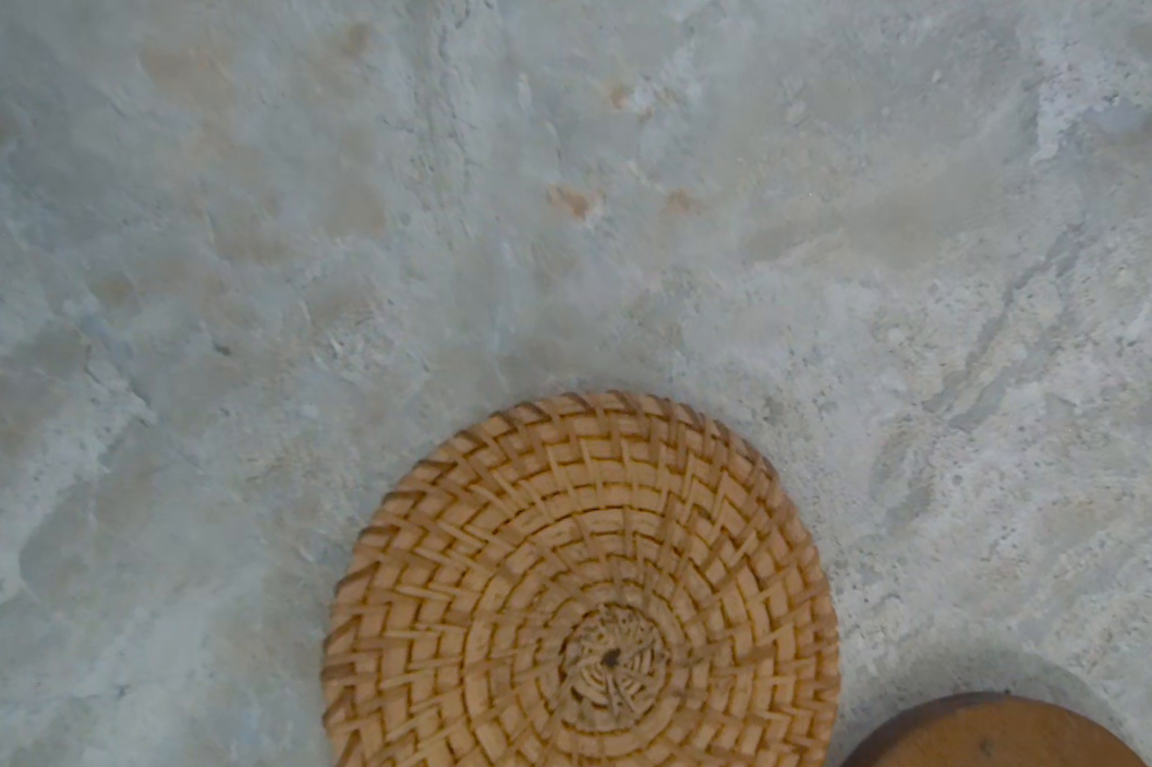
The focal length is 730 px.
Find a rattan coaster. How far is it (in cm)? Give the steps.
Location: (582, 652)
Opposite edges: (336, 756), (827, 586)
Span in pixels = √((827 - 336)² + (756 - 586)²) = 520 px
Real span ≈ 10.3 cm
Depth = focal length × real span / span in pixels = 730 × 10.3 / 520 = 14.5 cm
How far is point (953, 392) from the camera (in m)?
0.183
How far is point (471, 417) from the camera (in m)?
0.152
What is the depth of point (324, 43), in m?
0.154
